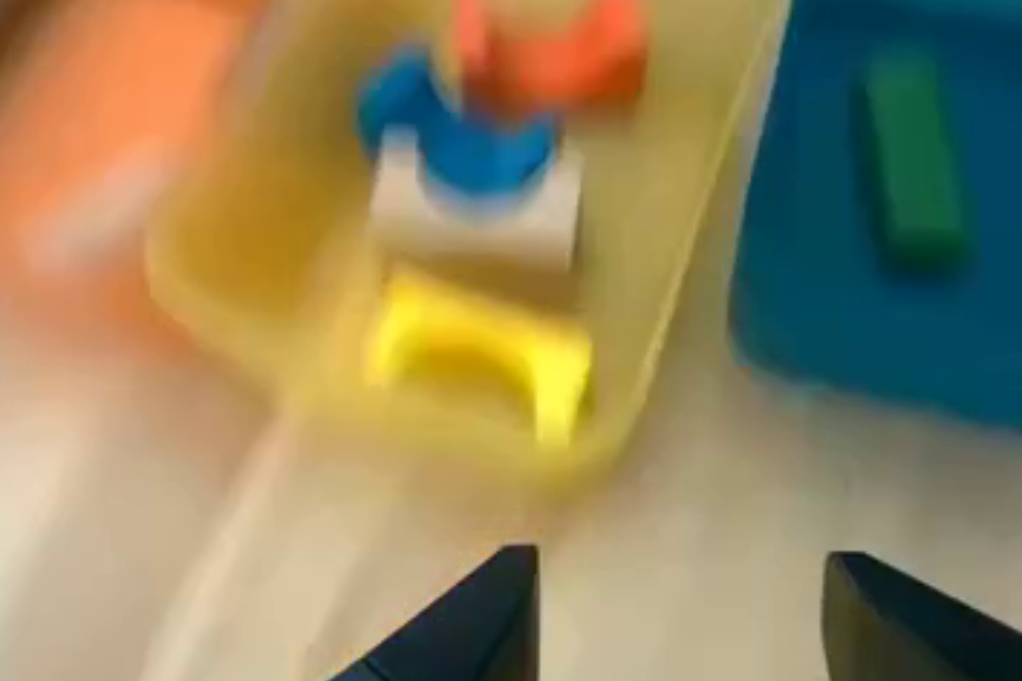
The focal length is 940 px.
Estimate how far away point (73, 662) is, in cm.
25.5
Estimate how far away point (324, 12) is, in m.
0.267
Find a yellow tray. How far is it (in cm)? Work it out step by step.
Location: (267, 275)
Opposite edges: (262, 48), (704, 212)
Apparent span = √((704 − 262)² + (212 − 48)²) = 471 px
Physical span ≈ 14.3 cm
Distance = focal length × physical span ÷ apparent span = 940 × 14.3 ÷ 471 = 28.5 cm
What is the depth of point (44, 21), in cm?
32.8
